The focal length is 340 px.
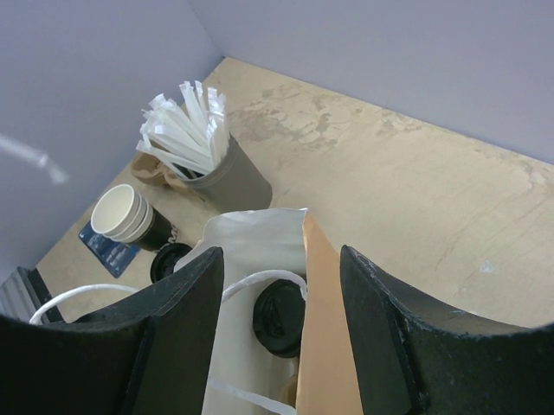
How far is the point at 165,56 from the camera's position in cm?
81.8

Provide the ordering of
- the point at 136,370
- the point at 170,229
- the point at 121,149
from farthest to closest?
the point at 121,149, the point at 170,229, the point at 136,370

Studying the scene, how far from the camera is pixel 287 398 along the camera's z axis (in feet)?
1.362

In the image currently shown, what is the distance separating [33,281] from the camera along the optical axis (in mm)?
782

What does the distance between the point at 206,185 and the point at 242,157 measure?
0.238 feet

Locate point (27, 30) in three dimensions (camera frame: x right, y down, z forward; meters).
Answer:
(-0.474, -0.336, 0.622)

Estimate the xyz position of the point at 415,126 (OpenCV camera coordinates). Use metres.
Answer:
(0.226, -0.148, 0.584)

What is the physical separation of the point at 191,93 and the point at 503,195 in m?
0.471

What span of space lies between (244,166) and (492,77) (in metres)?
0.360

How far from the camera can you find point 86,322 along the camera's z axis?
7.0 cm

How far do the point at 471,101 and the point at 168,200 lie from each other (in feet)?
1.922

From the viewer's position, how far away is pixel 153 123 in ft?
1.605

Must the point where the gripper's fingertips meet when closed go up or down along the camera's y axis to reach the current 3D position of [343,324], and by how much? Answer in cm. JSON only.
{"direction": "down", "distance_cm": 6.4}

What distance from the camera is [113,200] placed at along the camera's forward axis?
56.9cm

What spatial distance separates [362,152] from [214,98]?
275mm

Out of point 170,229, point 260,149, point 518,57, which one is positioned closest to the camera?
point 518,57

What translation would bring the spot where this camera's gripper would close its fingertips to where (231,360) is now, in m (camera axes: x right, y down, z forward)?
(-0.049, 0.124, 0.177)

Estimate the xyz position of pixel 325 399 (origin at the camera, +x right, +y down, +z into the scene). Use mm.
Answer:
(27, 121, 219)

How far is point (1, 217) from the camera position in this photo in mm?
728

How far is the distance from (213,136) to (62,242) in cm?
58.8

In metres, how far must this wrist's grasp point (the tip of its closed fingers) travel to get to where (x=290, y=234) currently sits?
0.165

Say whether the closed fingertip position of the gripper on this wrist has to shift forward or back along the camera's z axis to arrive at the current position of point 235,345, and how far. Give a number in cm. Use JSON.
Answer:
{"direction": "forward", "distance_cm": 19.0}

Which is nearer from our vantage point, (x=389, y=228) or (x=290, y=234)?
(x=290, y=234)

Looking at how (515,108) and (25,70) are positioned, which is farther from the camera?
(25,70)

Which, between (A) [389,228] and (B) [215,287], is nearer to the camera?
(B) [215,287]

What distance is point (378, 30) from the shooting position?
1.608 feet

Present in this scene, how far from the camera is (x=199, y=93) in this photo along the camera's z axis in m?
0.494
